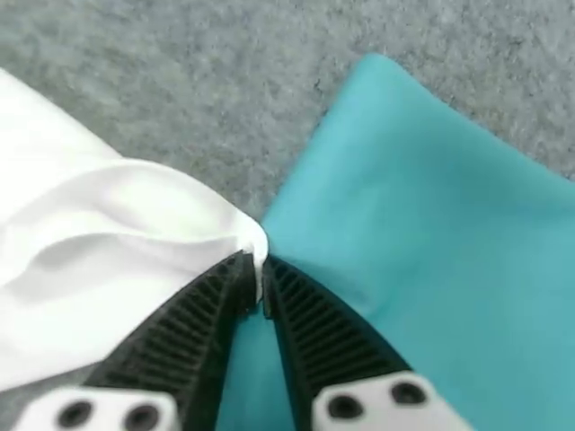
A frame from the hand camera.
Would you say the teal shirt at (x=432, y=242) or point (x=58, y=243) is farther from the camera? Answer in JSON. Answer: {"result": "teal shirt at (x=432, y=242)"}
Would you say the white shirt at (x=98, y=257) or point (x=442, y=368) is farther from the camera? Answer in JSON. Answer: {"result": "point (x=442, y=368)"}
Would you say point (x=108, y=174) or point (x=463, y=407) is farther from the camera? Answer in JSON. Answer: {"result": "point (x=463, y=407)"}
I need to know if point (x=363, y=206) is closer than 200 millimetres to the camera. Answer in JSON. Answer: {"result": true}
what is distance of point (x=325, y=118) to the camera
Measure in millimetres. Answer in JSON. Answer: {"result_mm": 123}
